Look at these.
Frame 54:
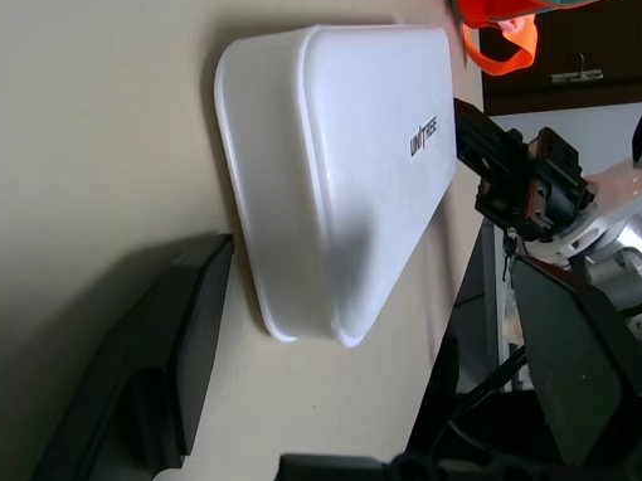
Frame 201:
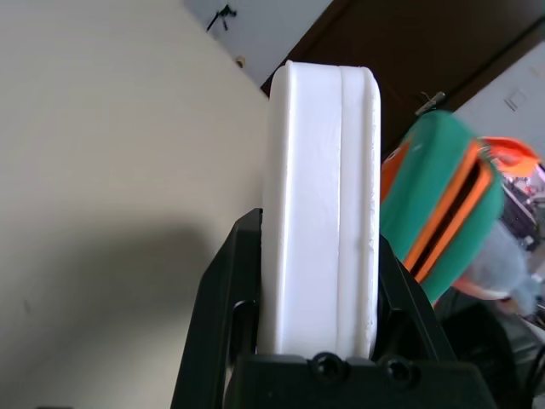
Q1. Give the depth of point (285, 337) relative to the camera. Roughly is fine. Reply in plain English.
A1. Somewhere near 8 cm.

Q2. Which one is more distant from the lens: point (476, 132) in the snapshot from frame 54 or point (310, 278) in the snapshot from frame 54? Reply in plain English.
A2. I think point (476, 132) in the snapshot from frame 54.

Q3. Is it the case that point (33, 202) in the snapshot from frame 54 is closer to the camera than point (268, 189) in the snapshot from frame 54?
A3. yes

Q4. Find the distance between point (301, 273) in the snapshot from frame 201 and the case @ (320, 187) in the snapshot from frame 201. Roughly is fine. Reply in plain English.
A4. Estimated: 2 cm.

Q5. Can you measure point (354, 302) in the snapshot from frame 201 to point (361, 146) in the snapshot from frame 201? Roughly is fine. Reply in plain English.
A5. Around 4 cm.

